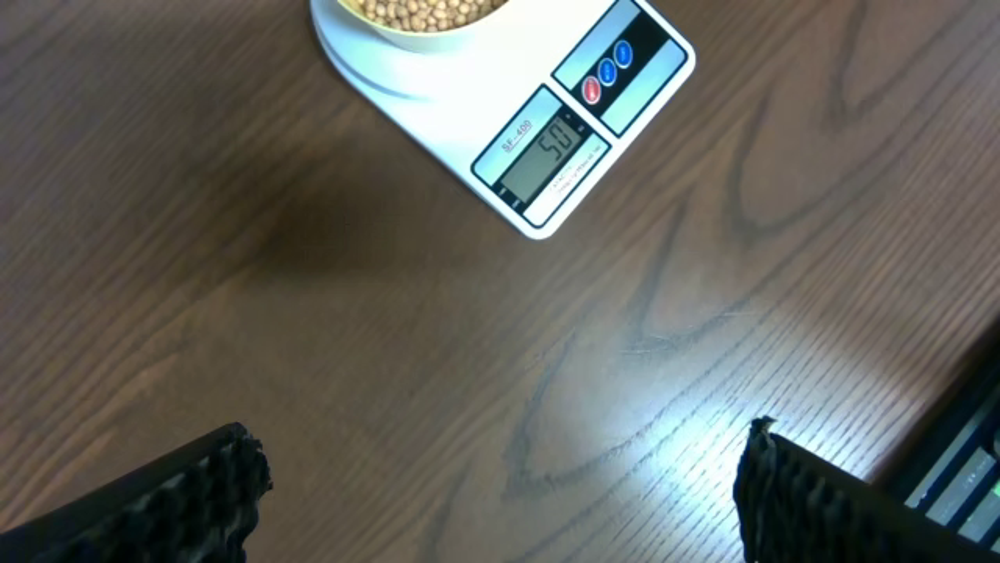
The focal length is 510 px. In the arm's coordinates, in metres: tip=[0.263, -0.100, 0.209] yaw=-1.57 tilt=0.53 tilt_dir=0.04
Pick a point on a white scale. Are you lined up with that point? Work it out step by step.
White scale: pixel (525, 107)
Going straight down, the gripper lands at: (509, 364)
Error right in the image ≈ 0.007 m
Error up in the image ≈ 0.150 m
Image right, in the arm's axes = (cos(yaw), sin(yaw)) = (cos(-1.57), sin(-1.57)) = (0.001, -1.000)
Image up, in the arm's axes = (-sin(yaw), cos(yaw)) = (1.000, 0.001)
Move = error right × image right + error up × image up = 0.007 × (0.001, -1.000) + 0.150 × (1.000, 0.001) = (0.150, -0.007) m
New position = tip + move = (0.263, -0.100) + (0.150, -0.007) = (0.413, -0.107) m
Length of the move = √(0.150² + (-0.007)²) = 0.150 m
Lined up (within 0.02 m)? 0.150 ≥ 0.02, so no
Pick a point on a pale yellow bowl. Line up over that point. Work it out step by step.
Pale yellow bowl: pixel (435, 41)
Going straight down, the gripper lands at: (509, 364)
Error right in the image ≈ -0.038 m
Error up in the image ≈ 0.162 m
Image right, in the arm's axes = (cos(yaw), sin(yaw)) = (cos(-1.57), sin(-1.57)) = (0.001, -1.000)
Image up, in the arm's axes = (-sin(yaw), cos(yaw)) = (1.000, 0.001)
Move = error right × image right + error up × image up = -0.038 × (0.001, -1.000) + 0.162 × (1.000, 0.001) = (0.162, 0.038) m
New position = tip + move = (0.263, -0.100) + (0.162, 0.038) = (0.425, -0.062) m
Length of the move = √(0.162² + 0.038²) = 0.166 m
Already lined up (within 0.02 m)? 0.166 ≥ 0.02, so no
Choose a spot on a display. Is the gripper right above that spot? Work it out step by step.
Display: pixel (557, 141)
Going straight down, the gripper lands at: (509, 364)
Error right in the image ≈ 0.026 m
Error up in the image ≈ 0.131 m
Image right, in the arm's axes = (cos(yaw), sin(yaw)) = (cos(-1.57), sin(-1.57)) = (0.001, -1.000)
Image up, in the arm's axes = (-sin(yaw), cos(yaw)) = (1.000, 0.001)
Move = error right × image right + error up × image up = 0.026 × (0.001, -1.000) + 0.131 × (1.000, 0.001) = (0.131, -0.026) m
New position = tip + move = (0.263, -0.100) + (0.131, -0.026) = (0.394, -0.126) m
Length of the move = √(0.131² + (-0.026)²) = 0.134 m
Lined up (within 0.02 m)? 0.134 ≥ 0.02, so no
